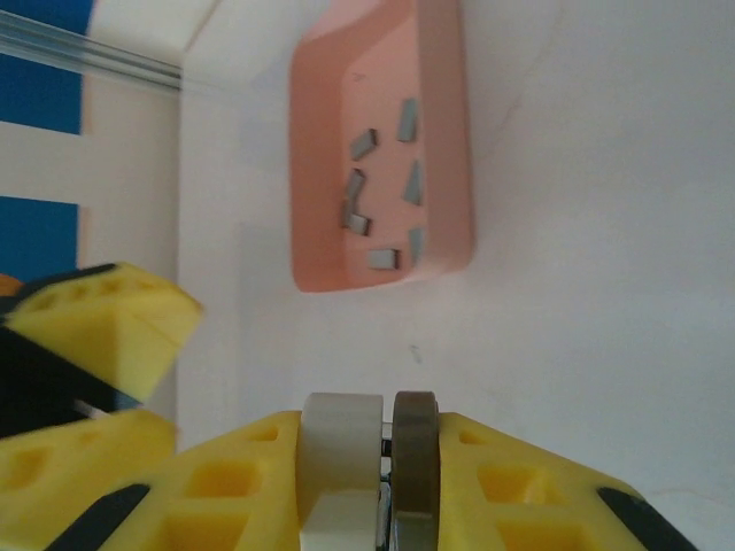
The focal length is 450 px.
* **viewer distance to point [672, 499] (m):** 0.166
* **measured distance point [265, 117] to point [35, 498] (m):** 0.416
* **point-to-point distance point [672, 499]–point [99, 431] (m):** 0.193
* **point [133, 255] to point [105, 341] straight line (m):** 0.634
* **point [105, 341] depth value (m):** 0.157
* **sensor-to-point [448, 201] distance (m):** 0.225
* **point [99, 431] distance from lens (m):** 0.111
